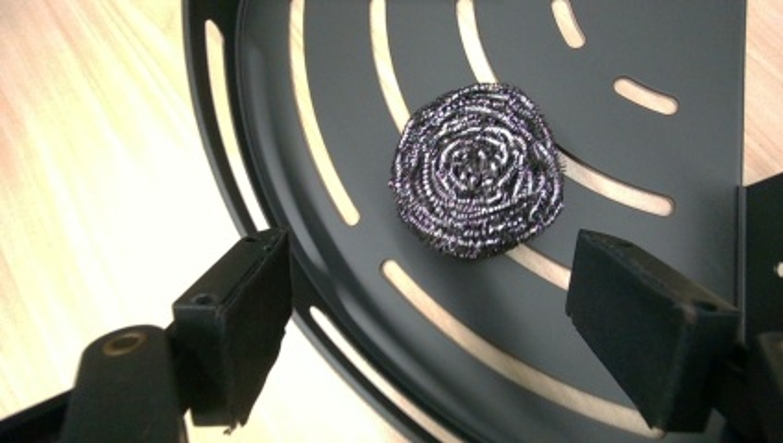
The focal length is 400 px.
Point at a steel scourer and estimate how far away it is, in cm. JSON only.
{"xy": [477, 168], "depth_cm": 12.8}
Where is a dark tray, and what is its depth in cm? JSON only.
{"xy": [700, 56], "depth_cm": 15.8}
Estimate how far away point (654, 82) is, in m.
0.16
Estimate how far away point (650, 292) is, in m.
0.07
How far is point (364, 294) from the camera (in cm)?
16.8
